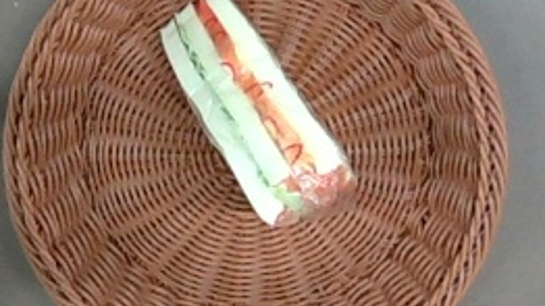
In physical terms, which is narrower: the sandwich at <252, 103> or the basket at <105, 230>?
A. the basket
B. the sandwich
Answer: B
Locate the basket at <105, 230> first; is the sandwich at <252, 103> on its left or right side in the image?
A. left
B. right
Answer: B
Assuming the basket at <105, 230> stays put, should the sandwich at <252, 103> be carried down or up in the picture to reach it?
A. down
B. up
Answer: A
